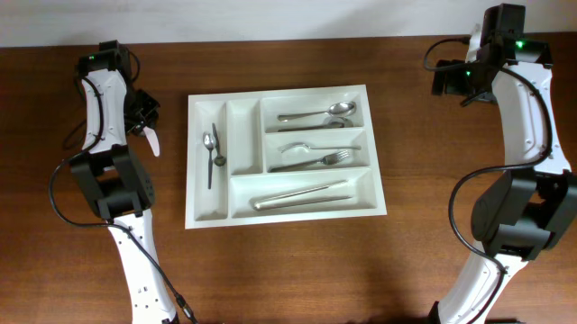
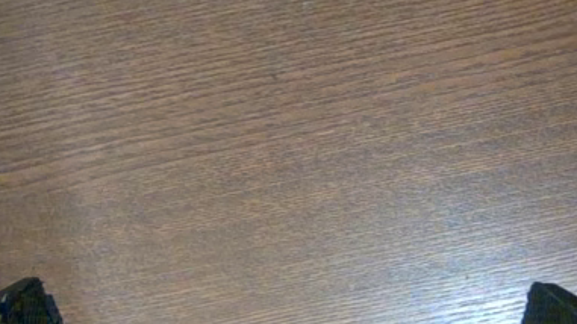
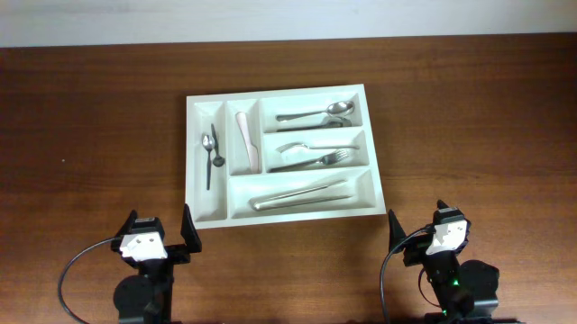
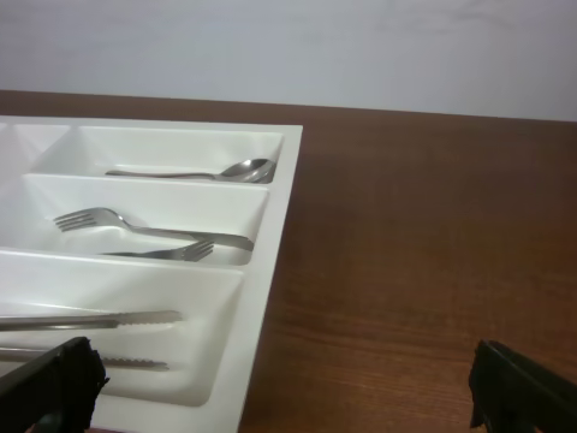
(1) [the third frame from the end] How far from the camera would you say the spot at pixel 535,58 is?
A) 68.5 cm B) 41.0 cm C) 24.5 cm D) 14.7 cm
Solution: C
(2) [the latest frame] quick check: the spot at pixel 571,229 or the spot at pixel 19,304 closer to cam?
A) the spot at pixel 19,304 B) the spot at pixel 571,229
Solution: A
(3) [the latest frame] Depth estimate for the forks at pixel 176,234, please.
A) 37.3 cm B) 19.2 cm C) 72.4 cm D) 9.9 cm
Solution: A
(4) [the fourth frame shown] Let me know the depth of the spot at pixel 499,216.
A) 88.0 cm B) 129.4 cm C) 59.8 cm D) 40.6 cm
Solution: D
